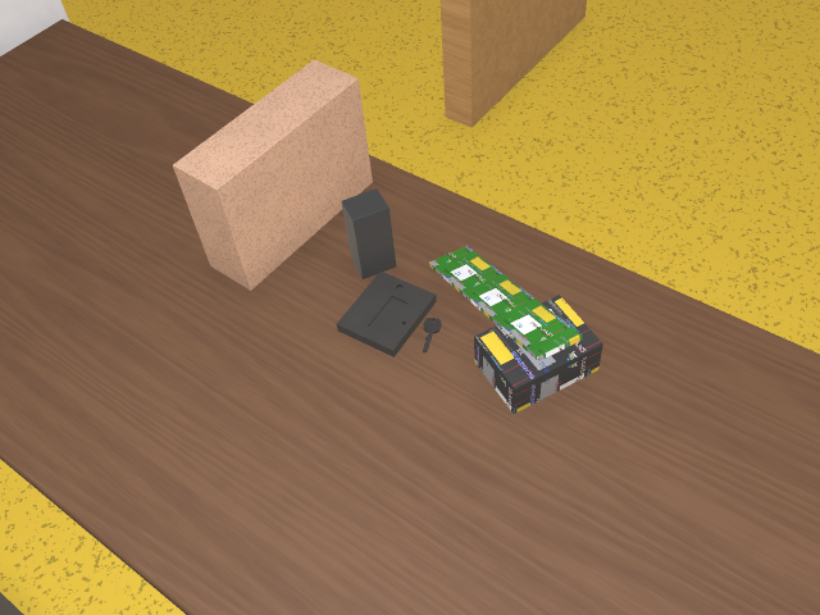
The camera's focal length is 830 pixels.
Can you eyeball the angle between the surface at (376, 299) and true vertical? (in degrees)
90

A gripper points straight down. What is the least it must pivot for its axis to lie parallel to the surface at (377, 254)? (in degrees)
0

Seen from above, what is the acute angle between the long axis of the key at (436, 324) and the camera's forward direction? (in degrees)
20

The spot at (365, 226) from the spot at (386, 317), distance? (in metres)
0.11

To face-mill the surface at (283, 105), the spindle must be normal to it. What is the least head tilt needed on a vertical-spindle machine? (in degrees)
0

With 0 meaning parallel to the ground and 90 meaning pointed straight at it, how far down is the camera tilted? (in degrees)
50

